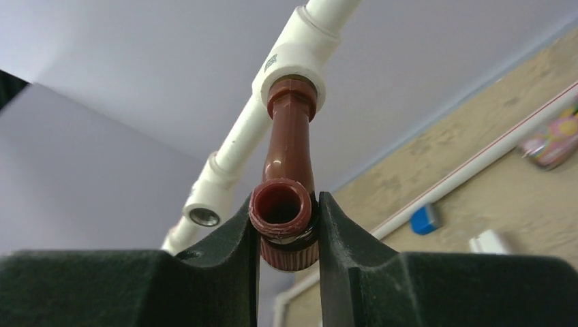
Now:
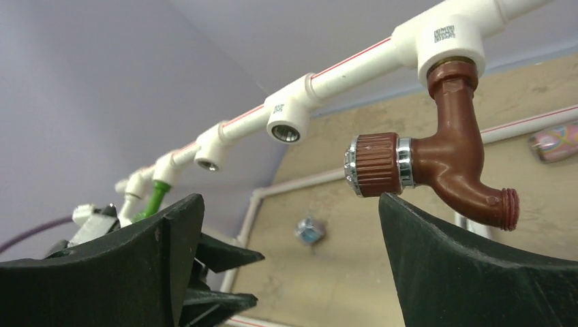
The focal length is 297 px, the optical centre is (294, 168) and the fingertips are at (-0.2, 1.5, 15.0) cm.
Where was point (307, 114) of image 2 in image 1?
[223, 192]
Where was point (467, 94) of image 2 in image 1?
[293, 107]
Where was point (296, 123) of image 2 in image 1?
[208, 204]
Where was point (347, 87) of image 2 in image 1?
[243, 152]
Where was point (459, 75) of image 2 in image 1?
[285, 91]
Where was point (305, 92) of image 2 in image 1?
[212, 171]
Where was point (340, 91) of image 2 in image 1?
[240, 159]
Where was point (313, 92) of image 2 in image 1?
[219, 168]
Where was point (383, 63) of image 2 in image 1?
[258, 116]
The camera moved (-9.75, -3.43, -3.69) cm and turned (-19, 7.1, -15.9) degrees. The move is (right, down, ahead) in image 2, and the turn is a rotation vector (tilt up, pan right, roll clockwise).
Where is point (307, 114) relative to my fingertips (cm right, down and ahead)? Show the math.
Match in image 1: (223, 192)
Lens distortion: small
Without the rotation = (223, 192) rotated by (19, -7.1, 15.9) degrees = (189, 64)
Disparity in x = 189 - 307 = -118 px
Pixels from centre = 189 - 294 = -105 px
Depth = (focal length * move right - pixels from centre * move ahead) / disparity = (297 * (-9.75) - (-105) * (-3.69)) / (-118) = (-2895.75 - 387.45) / (-118) = -3283.2 / (-118) = 27.8 cm
Right of the camera = (x - centre x) * depth / focal length = (307 - 294) * 27.8 / 297 = 1.2 cm
Down from the camera = (y - centre y) * depth / focal length = (114 - 168) * 27.8 / 297 = -5.1 cm
Offset = (right, down, depth) - fingertips = (1.2, -5.1, 27.8) - (-0.2, 1.5, 15.0) = (1.4, -6.6, 12.8) cm
If I closed now, would that point be between the fingertips? no
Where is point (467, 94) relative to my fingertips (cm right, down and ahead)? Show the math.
Match in image 1: (293, 107)
Lens distortion: small
Without the rotation = (293, 107) rotated by (19, -7.1, 15.9) degrees = (288, -10)
Disparity in x = 288 - 467 = -179 px
Pixels from centre = 288 - 294 = -6 px
Depth = (focal length * move right - pixels from centre * move ahead) / disparity = (297 * (-9.75) - (-6) * (-3.69)) / (-179) = (-2895.75 - 22.14) / (-179) = -2917.89 / (-179) = 16.3 cm
Right of the camera = (x - centre x) * depth / focal length = (467 - 294) * 16.3 / 297 = 9.5 cm
Down from the camera = (y - centre y) * depth / focal length = (94 - 168) * 16.3 / 297 = -4.1 cm
Offset = (right, down, depth) - fingertips = (9.5, -4.1, 16.3) - (-0.2, 1.5, 15.0) = (9.7, -5.6, 1.3) cm
If I closed now, would that point be between the fingertips? no
